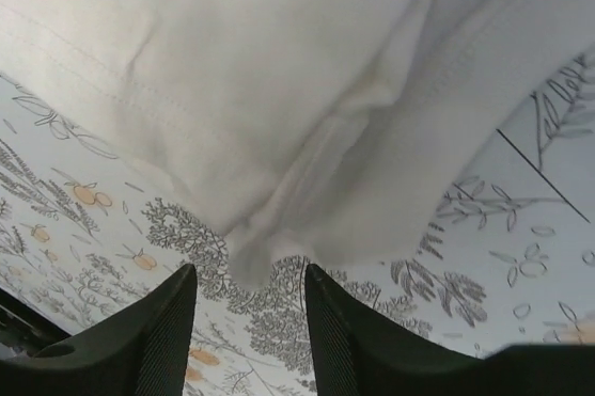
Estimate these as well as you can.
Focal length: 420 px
[request] What is the current distance between the fingertips and the white cloth at pixel (237, 76), in mm?
[reply] approximately 68 mm
